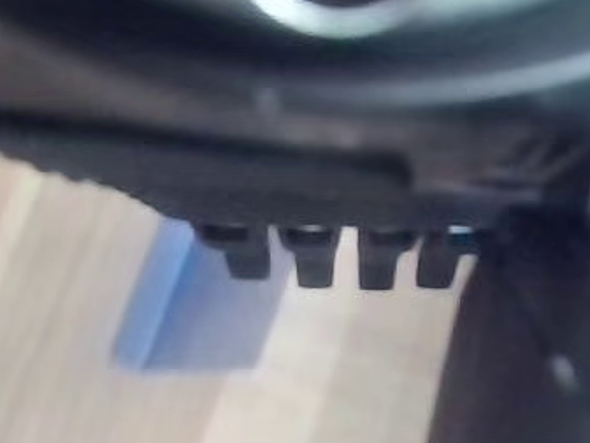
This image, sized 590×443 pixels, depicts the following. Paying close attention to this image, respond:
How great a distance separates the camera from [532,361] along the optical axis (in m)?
0.044

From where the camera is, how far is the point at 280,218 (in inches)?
2.61

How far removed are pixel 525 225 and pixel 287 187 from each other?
2.4 centimetres

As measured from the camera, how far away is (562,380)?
4.1 centimetres

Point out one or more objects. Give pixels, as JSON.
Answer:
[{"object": "folder", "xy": [192, 303]}]

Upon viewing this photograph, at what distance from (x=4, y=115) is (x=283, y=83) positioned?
25 millimetres

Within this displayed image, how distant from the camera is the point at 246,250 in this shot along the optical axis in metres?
0.115

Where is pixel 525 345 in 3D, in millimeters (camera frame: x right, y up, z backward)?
(21, -11, -46)

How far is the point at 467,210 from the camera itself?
0.053 meters

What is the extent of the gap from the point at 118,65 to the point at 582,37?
0.035 meters

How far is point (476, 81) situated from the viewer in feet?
0.136

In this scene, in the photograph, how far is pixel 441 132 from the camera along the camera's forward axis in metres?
0.044

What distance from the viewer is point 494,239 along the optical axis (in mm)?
55

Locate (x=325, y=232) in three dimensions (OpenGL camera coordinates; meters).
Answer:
(0.006, -0.003, -0.105)
